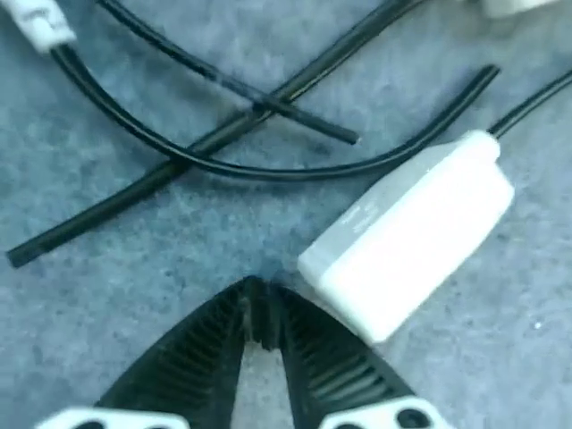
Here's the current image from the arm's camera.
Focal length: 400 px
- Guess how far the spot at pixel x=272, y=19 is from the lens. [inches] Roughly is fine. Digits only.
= 4
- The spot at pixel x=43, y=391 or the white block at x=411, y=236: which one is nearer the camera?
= white block at x=411, y=236
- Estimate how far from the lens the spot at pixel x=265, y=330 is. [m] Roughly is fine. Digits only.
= 0.11
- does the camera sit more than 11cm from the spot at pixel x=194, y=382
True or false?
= false
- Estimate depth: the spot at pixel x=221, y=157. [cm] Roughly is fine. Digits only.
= 11
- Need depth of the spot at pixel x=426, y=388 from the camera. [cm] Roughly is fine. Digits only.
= 12
